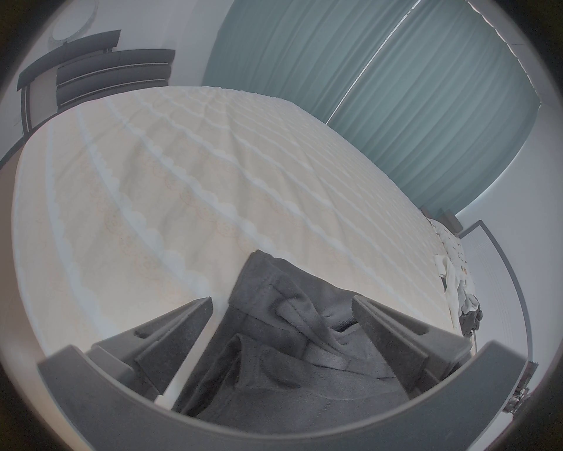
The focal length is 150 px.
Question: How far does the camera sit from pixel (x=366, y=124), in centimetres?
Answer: Looks like 107.8 cm.

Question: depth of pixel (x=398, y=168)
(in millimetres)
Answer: That's 1168 mm.

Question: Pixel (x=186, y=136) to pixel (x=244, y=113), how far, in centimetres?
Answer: It's about 25.7 cm.

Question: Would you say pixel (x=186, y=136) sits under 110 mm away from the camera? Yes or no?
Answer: No

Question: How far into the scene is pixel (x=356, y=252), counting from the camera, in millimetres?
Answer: 234 mm from the camera.

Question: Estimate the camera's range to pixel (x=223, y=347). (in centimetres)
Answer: Roughly 8.7 cm.

